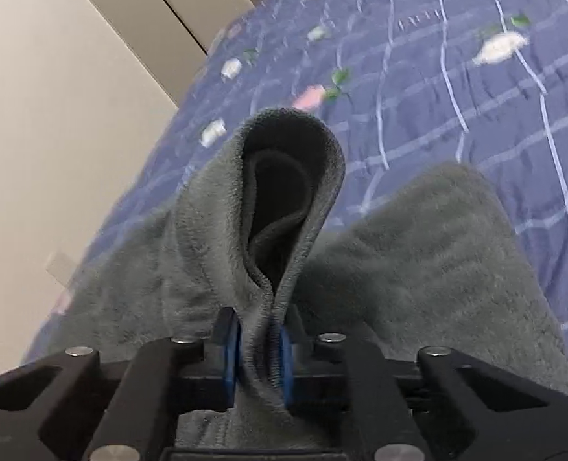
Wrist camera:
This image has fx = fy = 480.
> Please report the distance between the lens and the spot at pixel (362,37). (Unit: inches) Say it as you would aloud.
Twenty-three inches
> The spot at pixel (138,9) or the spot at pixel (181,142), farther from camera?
The spot at pixel (138,9)
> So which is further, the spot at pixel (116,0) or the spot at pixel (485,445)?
The spot at pixel (116,0)
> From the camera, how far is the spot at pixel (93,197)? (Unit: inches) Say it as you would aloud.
Fifty-nine inches
